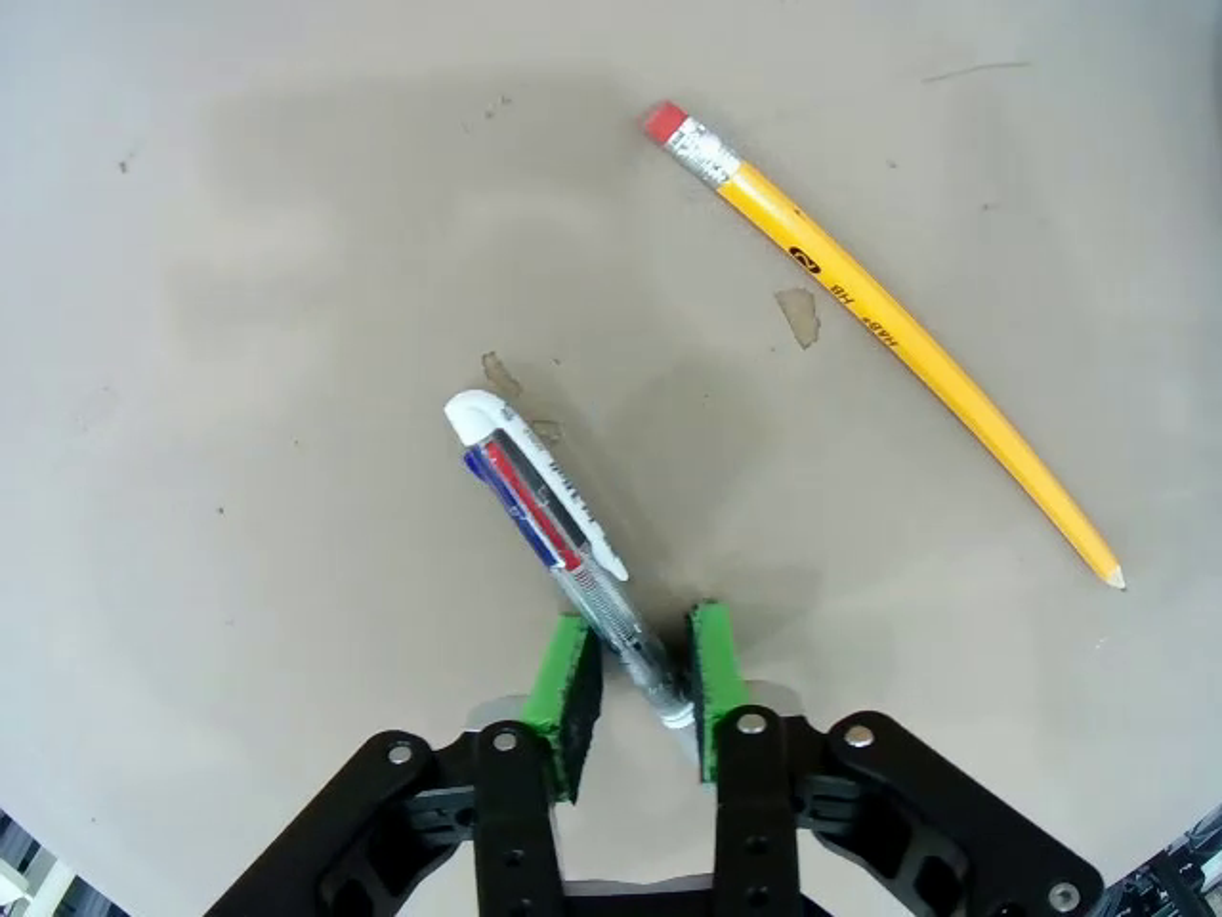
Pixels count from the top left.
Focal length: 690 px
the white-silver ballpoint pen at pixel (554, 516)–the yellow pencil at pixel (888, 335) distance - 74 mm.
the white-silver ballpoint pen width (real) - 13 mm.
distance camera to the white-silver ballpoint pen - 134 mm.
